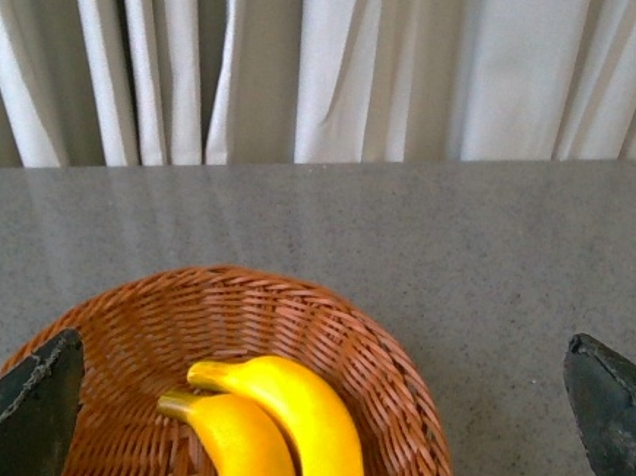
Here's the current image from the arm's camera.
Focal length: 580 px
I'd like the distance from the camera to the spot at pixel <360, 78>. In centimeters, please.

57.0 cm

Of the two, the spot at pixel <376, 316> and the spot at pixel <269, 339>, which one is farther back?

The spot at pixel <376, 316>

distance from camera to the spot at pixel <413, 164>, in centimeters?

64.7 cm

Which sits in front relative to the camera, the spot at pixel <262, 203> or the spot at pixel <111, 434>?

The spot at pixel <111, 434>

Has the spot at pixel <358, 63> got more than 30 cm of space between it and the camera? (yes/no)

Yes

